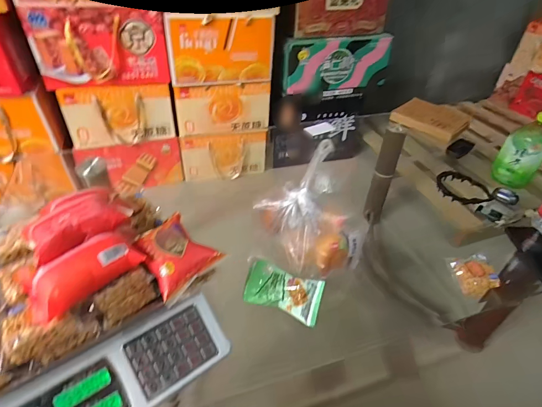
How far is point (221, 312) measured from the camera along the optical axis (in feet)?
3.98

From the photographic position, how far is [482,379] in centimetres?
102.6

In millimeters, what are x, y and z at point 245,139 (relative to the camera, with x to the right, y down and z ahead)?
(-119, -303, 1592)

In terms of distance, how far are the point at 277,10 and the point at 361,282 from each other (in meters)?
1.07

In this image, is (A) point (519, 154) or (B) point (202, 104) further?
(B) point (202, 104)

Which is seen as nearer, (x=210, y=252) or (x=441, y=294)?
(x=210, y=252)

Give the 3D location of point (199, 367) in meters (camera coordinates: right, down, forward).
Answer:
(-0.107, 0.244, 0.499)

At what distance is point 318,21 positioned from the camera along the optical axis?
55.29 inches

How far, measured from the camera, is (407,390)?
107.3 centimetres

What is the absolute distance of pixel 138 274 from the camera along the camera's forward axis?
45.7 centimetres

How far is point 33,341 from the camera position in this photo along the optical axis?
0.39 m

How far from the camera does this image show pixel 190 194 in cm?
168.1

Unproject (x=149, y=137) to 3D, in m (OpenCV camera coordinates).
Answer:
(-0.529, -0.284, 1.455)

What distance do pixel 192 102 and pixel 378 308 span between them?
1.09m

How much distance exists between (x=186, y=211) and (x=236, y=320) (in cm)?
69.7

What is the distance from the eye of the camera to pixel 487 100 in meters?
2.36

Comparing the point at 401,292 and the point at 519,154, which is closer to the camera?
the point at 519,154

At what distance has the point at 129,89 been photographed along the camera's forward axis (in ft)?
4.34

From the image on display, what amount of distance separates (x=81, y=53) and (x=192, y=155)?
1.898 ft

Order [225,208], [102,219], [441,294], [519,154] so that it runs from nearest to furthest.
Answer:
[102,219]
[519,154]
[441,294]
[225,208]

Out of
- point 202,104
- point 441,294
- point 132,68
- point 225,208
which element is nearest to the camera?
point 441,294

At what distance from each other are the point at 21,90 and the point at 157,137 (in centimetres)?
49.2
